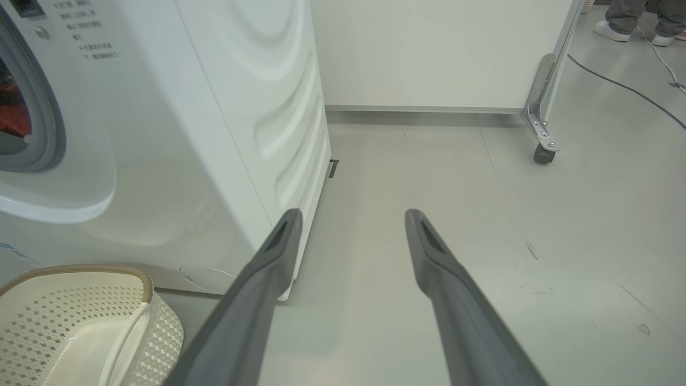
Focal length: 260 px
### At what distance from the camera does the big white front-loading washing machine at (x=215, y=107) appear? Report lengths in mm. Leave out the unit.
253

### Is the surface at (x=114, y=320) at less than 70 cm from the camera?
yes

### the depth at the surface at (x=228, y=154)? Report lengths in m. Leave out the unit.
0.276

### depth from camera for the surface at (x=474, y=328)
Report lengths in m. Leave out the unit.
0.065

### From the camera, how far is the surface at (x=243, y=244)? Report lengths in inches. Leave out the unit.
13.2

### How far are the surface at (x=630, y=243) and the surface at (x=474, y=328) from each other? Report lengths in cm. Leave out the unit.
71.3

